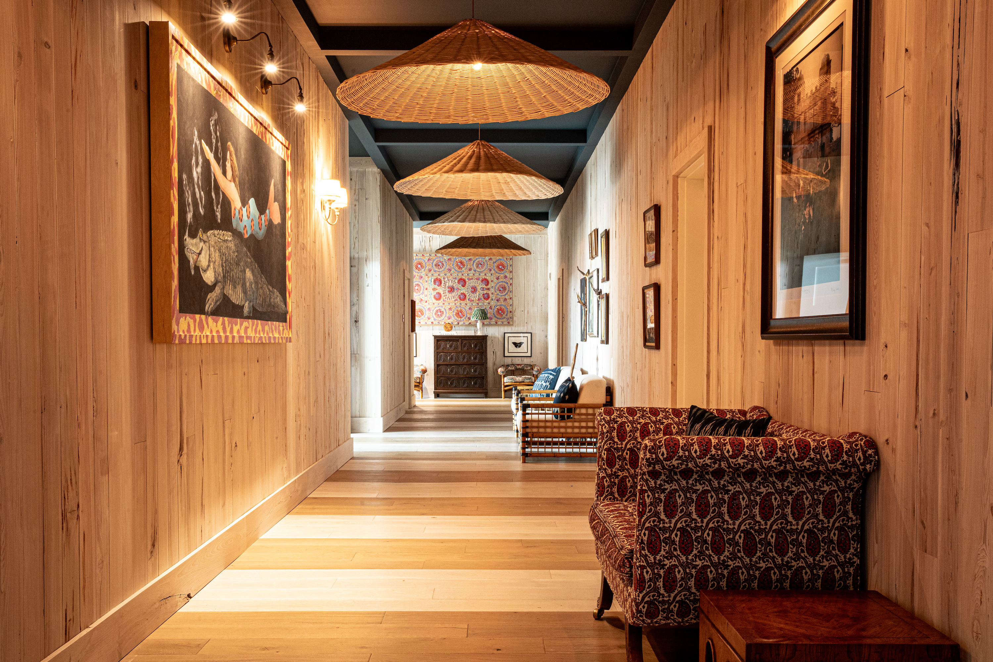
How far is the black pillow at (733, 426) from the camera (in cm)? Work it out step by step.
Edge pixels: (688, 420), (766, 430)
Real size ≈ 30.0 cm
Apparent size = √((766 − 688)² + (430 − 420)²) = 79 px
Focal length ≈ 670 px
Distance = focal length × real size ÷ apparent size = 670 × 30.0 ÷ 79 = 254.4 cm
